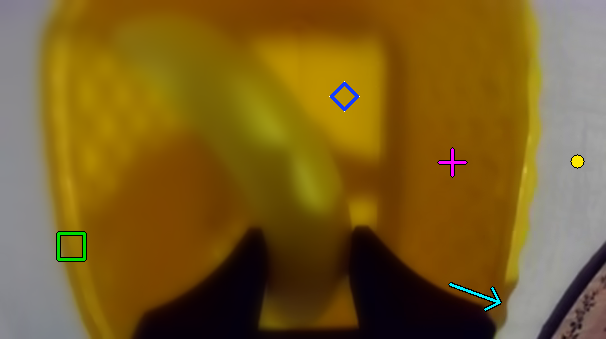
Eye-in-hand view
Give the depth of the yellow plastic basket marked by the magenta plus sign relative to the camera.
6.0 in
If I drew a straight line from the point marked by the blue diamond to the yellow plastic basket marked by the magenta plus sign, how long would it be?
3.0 in
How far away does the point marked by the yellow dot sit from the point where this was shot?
7.7 in
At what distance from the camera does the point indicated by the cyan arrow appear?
4.2 in
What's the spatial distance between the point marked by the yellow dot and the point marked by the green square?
12.5 in
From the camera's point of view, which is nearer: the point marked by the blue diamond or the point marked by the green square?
The point marked by the green square
